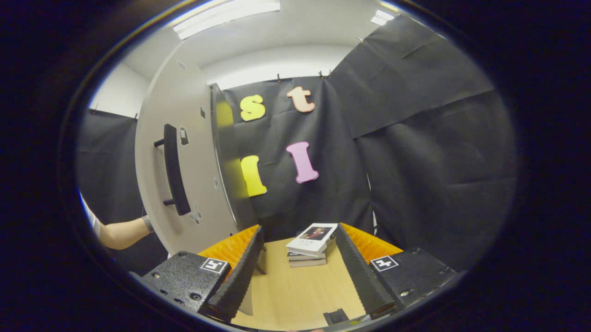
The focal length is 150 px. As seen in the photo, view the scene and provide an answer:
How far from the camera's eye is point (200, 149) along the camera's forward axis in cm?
31.5

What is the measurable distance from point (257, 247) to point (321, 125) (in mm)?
860

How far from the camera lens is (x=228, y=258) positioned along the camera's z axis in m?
0.080

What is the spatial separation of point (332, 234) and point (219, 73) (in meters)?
1.722

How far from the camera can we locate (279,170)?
829 millimetres

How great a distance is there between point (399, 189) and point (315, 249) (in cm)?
51.9

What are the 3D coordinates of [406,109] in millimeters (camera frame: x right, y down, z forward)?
(473, -296, 454)

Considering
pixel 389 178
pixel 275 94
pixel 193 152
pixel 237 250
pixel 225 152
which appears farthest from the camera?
pixel 275 94

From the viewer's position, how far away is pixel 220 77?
989 mm

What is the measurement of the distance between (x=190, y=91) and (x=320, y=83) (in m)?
0.918

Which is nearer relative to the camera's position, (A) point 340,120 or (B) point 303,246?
(B) point 303,246

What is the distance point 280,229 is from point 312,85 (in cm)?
110.4

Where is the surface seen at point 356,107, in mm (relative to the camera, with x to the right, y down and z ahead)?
(352, -416, 753)

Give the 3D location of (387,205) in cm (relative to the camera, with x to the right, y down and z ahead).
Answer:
(51.3, 23.4, 70.2)

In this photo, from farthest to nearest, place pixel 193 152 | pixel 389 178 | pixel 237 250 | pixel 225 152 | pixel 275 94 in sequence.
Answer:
pixel 275 94 → pixel 389 178 → pixel 225 152 → pixel 193 152 → pixel 237 250

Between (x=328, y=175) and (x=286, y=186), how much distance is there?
25.1 cm

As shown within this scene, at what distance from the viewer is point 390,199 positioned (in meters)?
0.668

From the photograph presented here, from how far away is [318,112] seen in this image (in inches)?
33.84

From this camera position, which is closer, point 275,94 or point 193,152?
point 193,152

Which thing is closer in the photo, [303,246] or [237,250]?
[237,250]

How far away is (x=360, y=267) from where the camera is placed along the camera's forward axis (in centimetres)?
7.0

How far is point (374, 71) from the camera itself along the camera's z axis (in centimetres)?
52.6

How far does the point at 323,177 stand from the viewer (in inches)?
32.89
